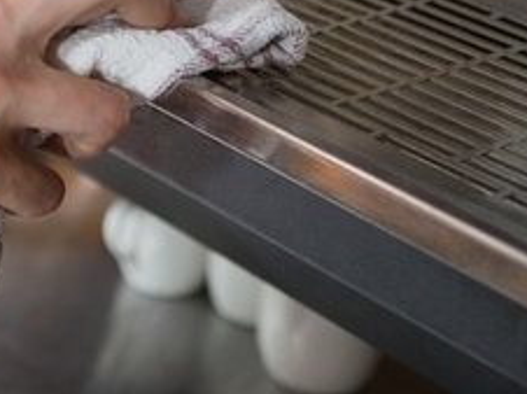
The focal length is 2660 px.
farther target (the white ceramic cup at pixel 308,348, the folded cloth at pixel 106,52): The white ceramic cup.
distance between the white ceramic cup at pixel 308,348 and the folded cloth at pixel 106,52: 0.314 metres.
